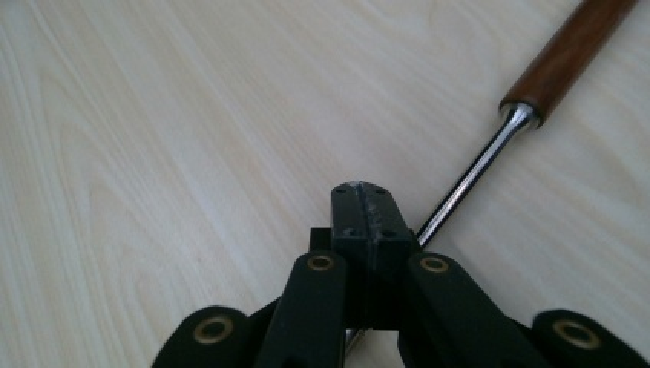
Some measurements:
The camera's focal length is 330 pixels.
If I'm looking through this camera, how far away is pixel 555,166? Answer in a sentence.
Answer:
Pixel 555,166 lies at roughly 0.126m from the camera.
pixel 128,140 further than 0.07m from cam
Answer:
Yep.
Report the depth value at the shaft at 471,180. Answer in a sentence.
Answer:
The z-distance from the camera to the shaft at 471,180 is 0.126m.
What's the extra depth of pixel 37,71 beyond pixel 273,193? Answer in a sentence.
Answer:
Taking pixel 273,193 as the reference, pixel 37,71 is farther away by 0.049m.
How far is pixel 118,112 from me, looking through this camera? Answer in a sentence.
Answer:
The camera depth at pixel 118,112 is 0.168m.
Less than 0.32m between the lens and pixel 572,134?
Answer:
Yep.
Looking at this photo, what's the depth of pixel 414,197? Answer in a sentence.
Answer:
The distance between the lens and pixel 414,197 is 0.130m.
